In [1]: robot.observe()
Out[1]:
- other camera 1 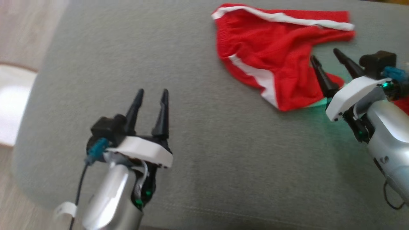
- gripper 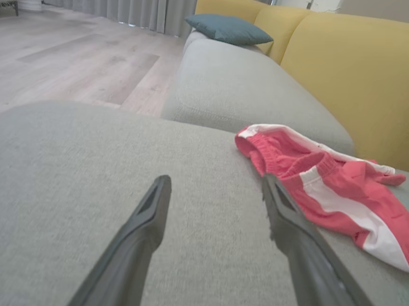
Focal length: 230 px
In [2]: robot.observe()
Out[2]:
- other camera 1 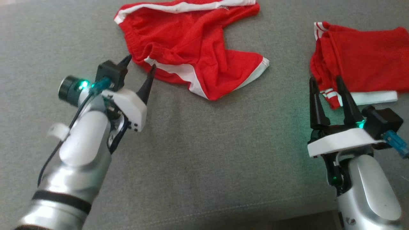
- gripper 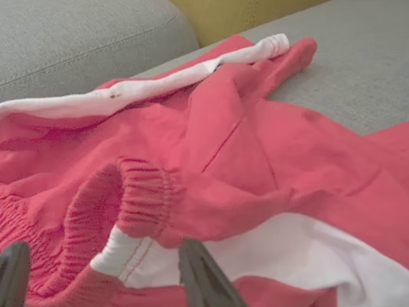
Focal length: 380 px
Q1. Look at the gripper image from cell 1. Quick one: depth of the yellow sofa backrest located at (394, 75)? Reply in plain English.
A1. It's roughly 61.4 cm from the lens.

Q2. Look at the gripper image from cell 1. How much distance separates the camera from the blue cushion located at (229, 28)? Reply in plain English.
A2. Around 152.6 cm.

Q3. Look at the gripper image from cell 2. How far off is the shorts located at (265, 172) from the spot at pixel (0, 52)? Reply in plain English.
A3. Roughly 37.6 cm.

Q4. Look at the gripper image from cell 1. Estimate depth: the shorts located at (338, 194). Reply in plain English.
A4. About 24.4 cm from the camera.

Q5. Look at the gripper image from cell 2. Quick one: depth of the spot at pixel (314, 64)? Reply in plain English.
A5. The depth is 34.6 cm.

